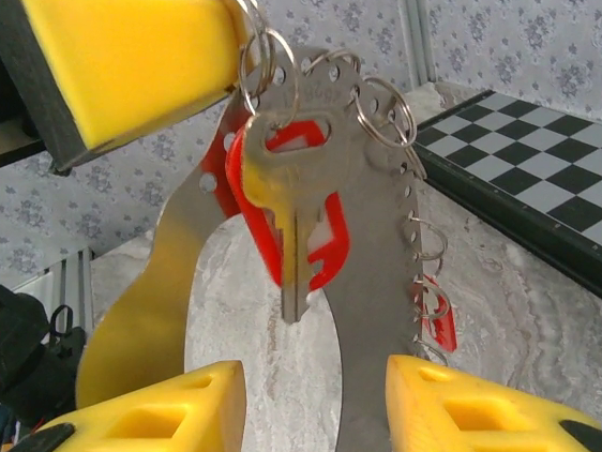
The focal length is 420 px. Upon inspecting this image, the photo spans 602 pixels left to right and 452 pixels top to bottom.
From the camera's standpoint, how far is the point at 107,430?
2.57 inches

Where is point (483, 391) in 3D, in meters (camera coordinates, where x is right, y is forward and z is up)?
(0.032, 0.072, -0.029)

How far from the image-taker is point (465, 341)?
14.65 inches

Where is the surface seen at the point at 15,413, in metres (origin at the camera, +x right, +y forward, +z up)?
(-0.289, 0.430, -0.191)

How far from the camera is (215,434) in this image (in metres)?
0.071

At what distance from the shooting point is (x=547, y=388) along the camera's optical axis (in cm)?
32.0

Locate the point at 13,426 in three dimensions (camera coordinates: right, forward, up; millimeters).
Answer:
(-317, 467, -221)

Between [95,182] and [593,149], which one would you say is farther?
[95,182]

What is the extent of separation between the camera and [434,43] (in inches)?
31.74

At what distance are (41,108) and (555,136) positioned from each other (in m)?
0.543

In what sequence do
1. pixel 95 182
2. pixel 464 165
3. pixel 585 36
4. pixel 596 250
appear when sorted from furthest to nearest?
pixel 95 182 → pixel 585 36 → pixel 464 165 → pixel 596 250

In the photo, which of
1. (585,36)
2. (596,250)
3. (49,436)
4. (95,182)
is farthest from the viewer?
(95,182)

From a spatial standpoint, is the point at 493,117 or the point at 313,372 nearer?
the point at 313,372

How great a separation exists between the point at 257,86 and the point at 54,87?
42 millimetres

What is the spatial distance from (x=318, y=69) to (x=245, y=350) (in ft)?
1.291

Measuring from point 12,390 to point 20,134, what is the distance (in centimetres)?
38.5

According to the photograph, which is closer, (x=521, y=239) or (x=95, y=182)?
(x=521, y=239)

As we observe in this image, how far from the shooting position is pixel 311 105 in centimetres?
9.4

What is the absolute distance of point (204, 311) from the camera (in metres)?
0.513

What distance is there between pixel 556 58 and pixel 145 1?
688mm

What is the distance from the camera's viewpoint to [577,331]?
345 mm

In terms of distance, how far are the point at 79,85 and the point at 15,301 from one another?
41.2cm

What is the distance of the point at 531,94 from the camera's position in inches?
26.10
